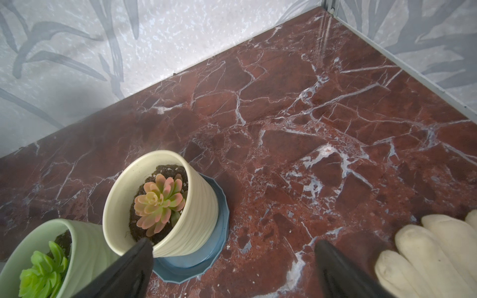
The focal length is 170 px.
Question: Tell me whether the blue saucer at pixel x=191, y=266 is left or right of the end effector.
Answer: Easy: left.

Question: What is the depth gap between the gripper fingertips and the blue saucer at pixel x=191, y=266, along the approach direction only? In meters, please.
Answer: Something like 0.071 m.

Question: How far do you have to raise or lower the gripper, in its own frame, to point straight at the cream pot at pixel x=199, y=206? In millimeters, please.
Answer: It's 42 mm down.

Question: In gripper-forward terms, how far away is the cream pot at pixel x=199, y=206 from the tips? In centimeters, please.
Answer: The cream pot at pixel x=199, y=206 is 7.1 cm ahead.

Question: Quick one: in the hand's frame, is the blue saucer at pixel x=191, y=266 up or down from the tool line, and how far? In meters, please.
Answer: Move 0.139 m down.

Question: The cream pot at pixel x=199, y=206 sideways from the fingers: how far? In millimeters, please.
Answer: Looks like 37 mm to the left.

